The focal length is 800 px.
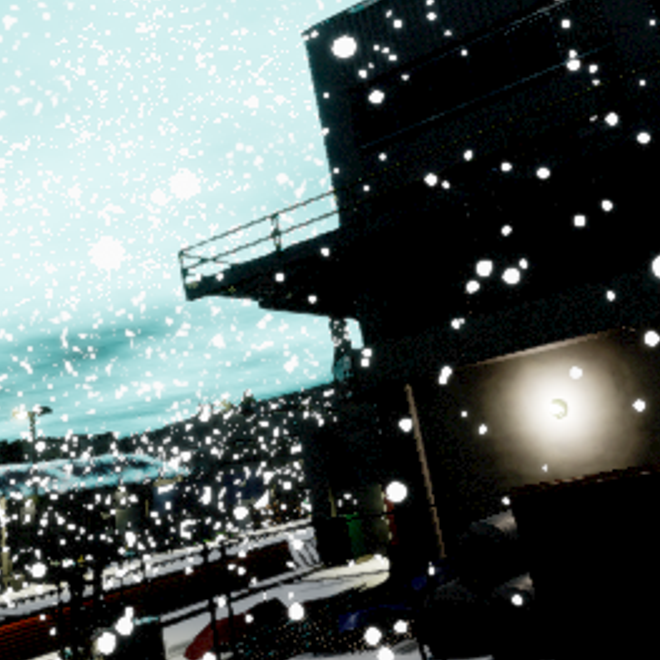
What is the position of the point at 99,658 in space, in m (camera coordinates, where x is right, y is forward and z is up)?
(-3.75, 14.37, -5.11)

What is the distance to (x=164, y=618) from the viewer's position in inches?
925

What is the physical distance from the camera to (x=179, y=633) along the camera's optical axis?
21.3 meters

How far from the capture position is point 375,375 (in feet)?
63.5

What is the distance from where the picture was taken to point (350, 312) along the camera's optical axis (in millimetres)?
26475

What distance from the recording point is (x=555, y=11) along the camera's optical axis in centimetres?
1862

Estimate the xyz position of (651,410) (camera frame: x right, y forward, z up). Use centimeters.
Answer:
(672, 1731, -145)

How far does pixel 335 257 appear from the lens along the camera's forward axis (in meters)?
19.7

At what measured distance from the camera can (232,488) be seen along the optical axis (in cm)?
7720

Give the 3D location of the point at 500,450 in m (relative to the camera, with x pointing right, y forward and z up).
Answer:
(3.90, 19.07, -2.47)

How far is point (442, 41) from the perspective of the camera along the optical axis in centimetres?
2012

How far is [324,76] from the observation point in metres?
21.9
